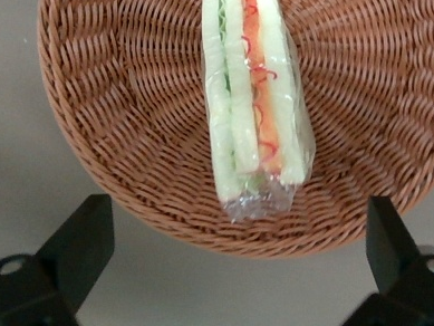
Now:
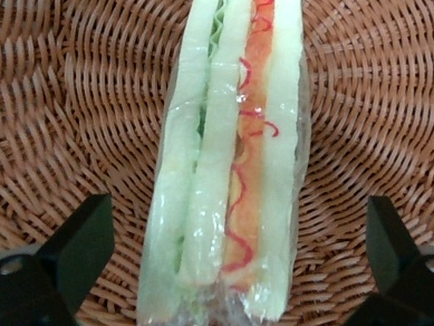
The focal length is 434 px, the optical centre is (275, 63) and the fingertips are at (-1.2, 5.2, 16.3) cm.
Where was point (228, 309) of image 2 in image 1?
[269, 182]
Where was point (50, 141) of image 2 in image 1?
[135, 132]
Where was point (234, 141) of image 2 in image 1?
[251, 89]
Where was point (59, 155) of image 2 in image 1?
[144, 140]
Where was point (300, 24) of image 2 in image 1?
[276, 2]
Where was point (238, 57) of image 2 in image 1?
[240, 36]
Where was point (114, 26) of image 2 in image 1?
[154, 40]
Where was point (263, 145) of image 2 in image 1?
[269, 86]
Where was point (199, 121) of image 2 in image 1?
[225, 82]
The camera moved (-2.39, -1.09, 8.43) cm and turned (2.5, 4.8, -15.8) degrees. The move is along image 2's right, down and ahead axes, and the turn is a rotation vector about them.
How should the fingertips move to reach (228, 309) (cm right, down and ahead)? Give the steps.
Same point in image 1: (269, 182)
Lens distortion: small
Without the rotation = (269, 182) rotated by (-2.5, -4.8, 15.8) degrees = (197, 192)
Shift in y = 192 - 309 = -117 px
Pixels from centre = 192 - 63 = 129 px
Depth = (focal length × move down - pixels from centre × move ahead) / shift = (434 × (-1.09) - 129 × 8.43) / (-117) = (-473.06 - 1087.47) / (-117) = -1560.53 / (-117) = 13.3 cm
Right of the camera = (x - centre x) × depth / focal length = (228 - 275) × 13.3 / 434 = -1.4 cm
Down from the camera = (y - centre y) × depth / focal length = (309 - 63) × 13.3 / 434 = 7.5 cm
Offset = (right, down, depth) - fingertips = (-1.4, 7.5, 13.3) - (-1.2, 5.2, 16.3) = (-0.2, 2.3, -3.0) cm
If I closed now, would that point be between the fingertips? maybe
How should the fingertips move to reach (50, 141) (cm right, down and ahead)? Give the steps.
Same point in image 1: (135, 132)
Lens distortion: small
Without the rotation = (135, 132) rotated by (-2.5, -4.8, 15.8) degrees = (76, 106)
Shift in y = 106 - 141 = -35 px
Pixels from centre = 106 - 63 = 43 px
Depth = (focal length × move down - pixels from centre × move ahead) / shift = (434 × (-1.09) - 43 × 8.43) / (-35) = (-473.06 - 362.49) / (-35) = -835.55 / (-35) = 23.9 cm
Right of the camera = (x - centre x) × depth / focal length = (50 - 275) × 23.9 / 434 = -12.4 cm
Down from the camera = (y - centre y) × depth / focal length = (141 - 63) × 23.9 / 434 = 4.3 cm
Offset = (right, down, depth) - fingertips = (-12.4, 4.3, 23.9) - (-1.2, 5.2, 16.3) = (-11.2, -0.9, 7.6) cm
If I closed now, would that point be between the fingertips? no
